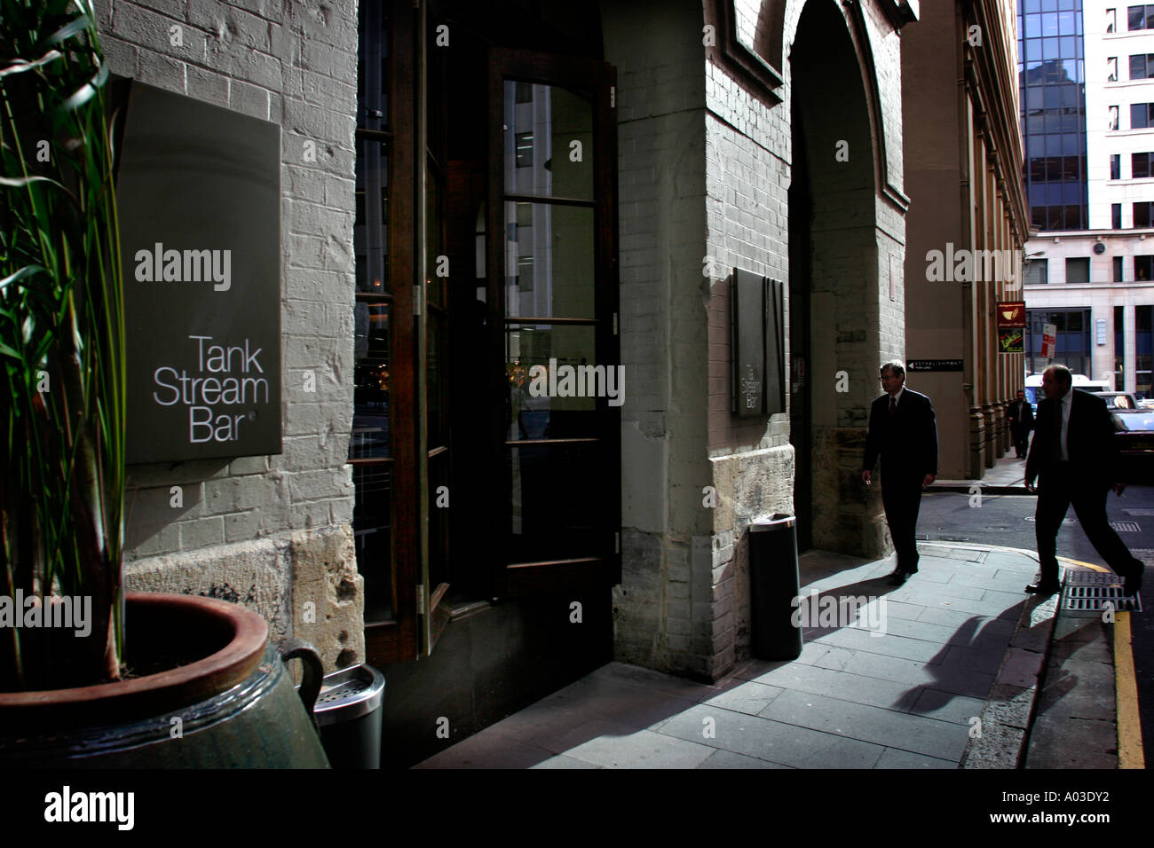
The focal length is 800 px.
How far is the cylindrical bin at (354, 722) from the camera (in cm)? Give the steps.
Endpoints: (353, 665), (346, 769)
True span ≈ 37.8 cm
Span in pixels = √((353 − 346)² + (769 − 665)²) = 104 px
Depth = focal length × true span / span in pixels = 800 × 37.8 / 104 = 290.8 cm
